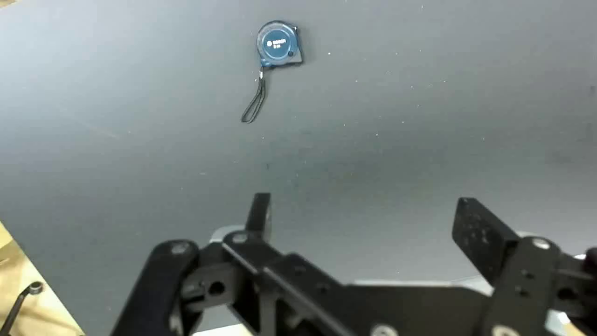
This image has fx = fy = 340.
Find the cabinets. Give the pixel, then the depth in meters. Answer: cabinets not found
